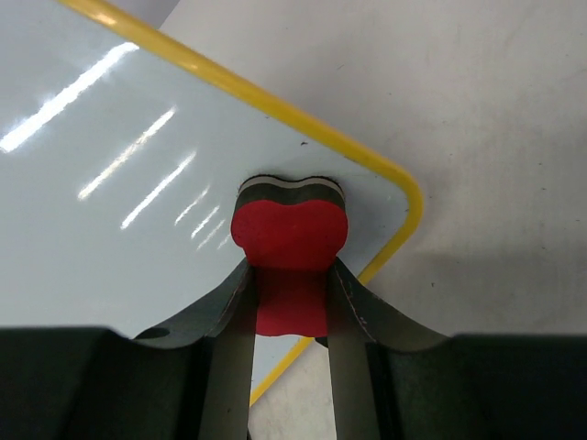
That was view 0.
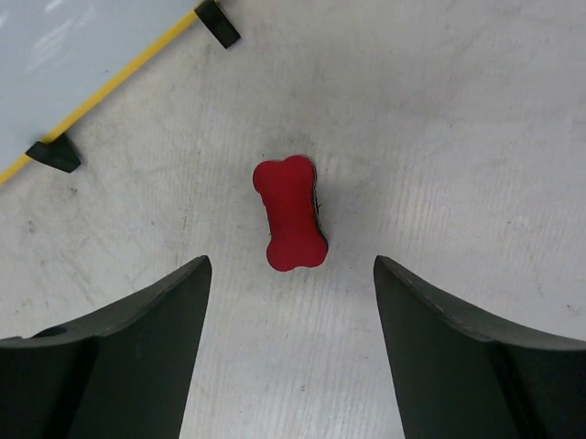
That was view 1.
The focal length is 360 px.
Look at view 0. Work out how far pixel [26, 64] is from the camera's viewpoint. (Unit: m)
0.106
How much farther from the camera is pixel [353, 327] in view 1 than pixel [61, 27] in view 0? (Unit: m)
0.147
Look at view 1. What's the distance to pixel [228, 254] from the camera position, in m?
0.254
